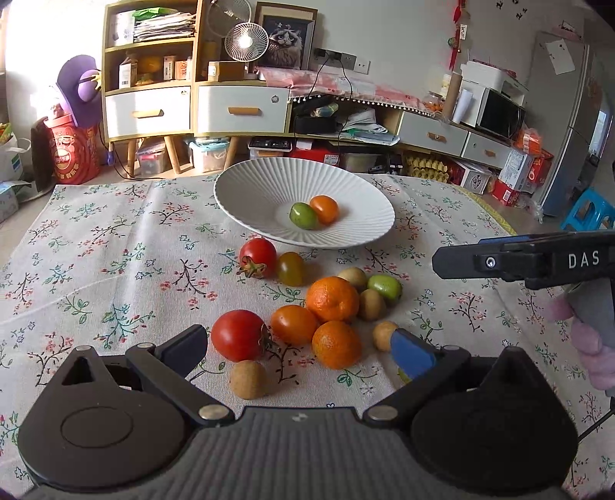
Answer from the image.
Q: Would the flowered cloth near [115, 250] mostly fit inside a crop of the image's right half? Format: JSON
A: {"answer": "no"}
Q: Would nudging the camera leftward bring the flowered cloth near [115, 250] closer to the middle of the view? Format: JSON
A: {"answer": "yes"}
